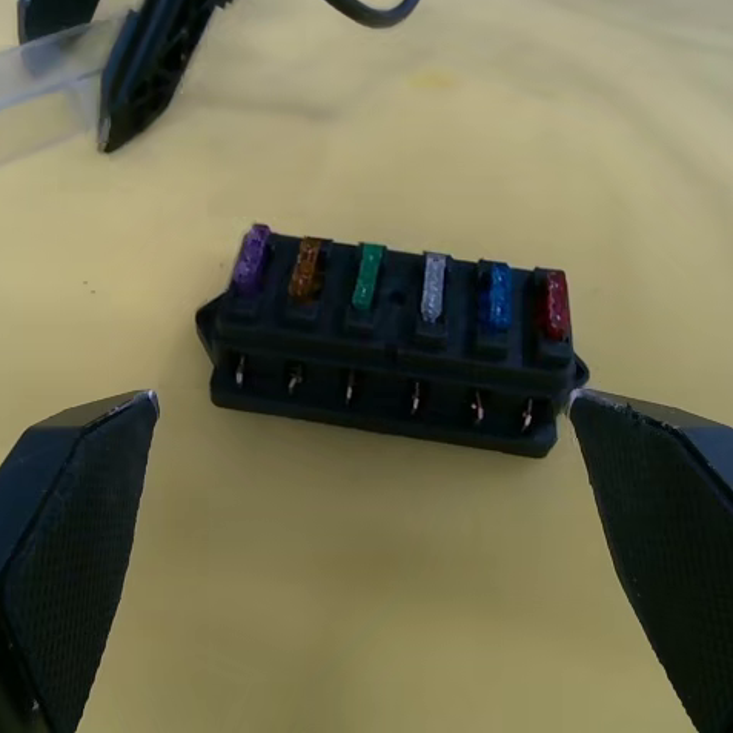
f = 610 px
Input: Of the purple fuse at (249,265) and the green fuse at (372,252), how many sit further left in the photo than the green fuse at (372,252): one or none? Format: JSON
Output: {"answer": "one"}
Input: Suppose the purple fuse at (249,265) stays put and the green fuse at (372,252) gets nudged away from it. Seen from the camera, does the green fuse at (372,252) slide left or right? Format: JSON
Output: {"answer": "right"}
